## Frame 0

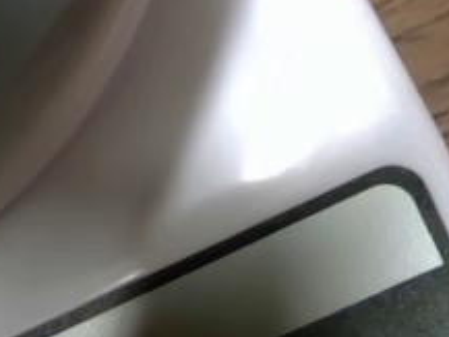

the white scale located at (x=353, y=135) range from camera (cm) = 9.6
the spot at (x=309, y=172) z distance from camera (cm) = 9.5
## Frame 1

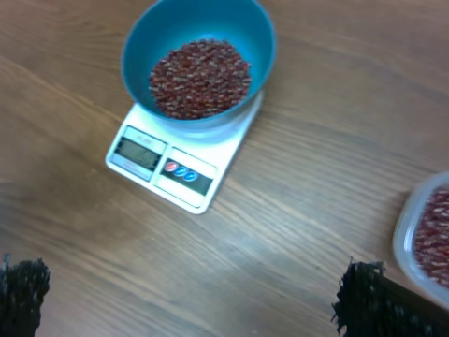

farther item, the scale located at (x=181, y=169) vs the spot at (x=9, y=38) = spot at (x=9, y=38)
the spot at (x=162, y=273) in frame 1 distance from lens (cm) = 36.6
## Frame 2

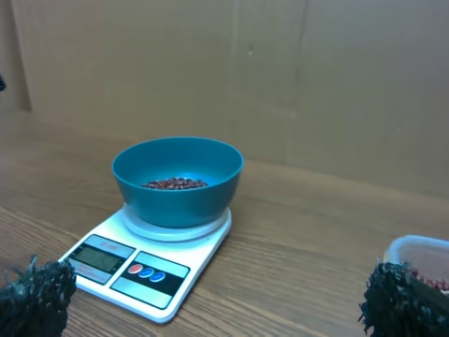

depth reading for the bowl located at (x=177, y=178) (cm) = 46.7
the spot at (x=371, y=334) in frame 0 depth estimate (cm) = 9.5
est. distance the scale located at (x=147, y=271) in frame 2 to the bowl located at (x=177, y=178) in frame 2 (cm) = 16.9
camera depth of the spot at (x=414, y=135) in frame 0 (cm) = 9.7
